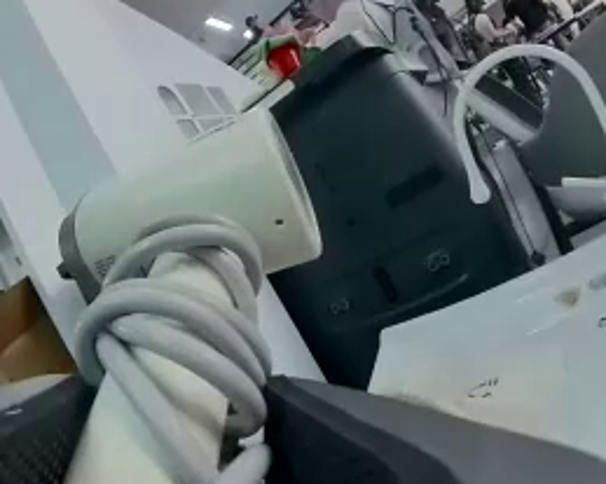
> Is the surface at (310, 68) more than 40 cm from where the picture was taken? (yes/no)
Yes.
